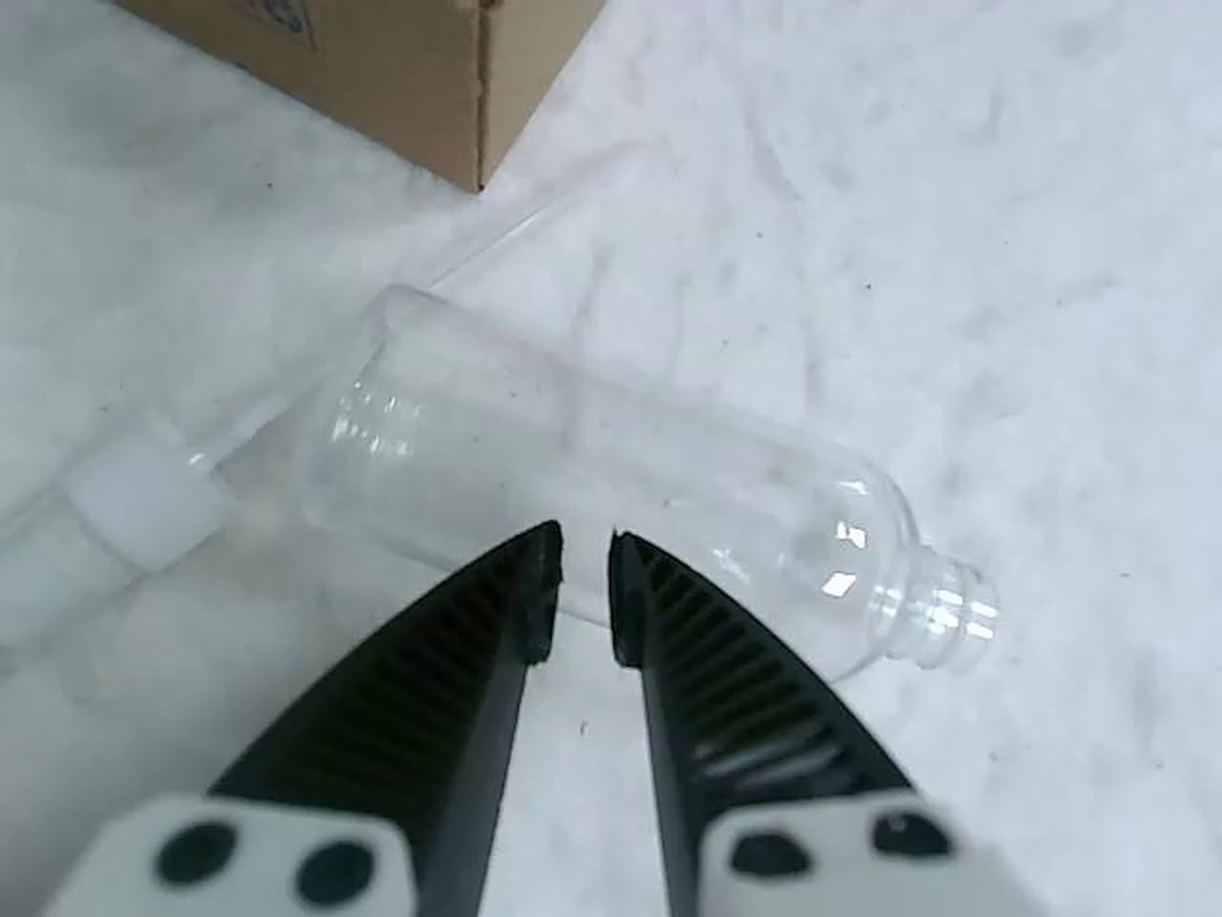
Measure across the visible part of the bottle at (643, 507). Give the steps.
Physical size: about 14.3 cm
Edges: (323, 391), (992, 634)
Apparent size = sqrt((992 - 323)^2 + (634 - 391)^2) = 712 px
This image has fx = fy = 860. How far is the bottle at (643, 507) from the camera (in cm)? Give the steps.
Distance from the camera = focal length * physical size / apparent size = 860 * 14.3 / 712 = 17.3 cm
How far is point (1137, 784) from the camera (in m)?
0.176
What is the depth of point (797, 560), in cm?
17.4
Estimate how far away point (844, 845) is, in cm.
7.7
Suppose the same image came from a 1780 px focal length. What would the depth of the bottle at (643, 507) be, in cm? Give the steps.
Distance from the camera = focal length * physical size / apparent size = 1780 * 14.3 / 712 = 35.8 cm
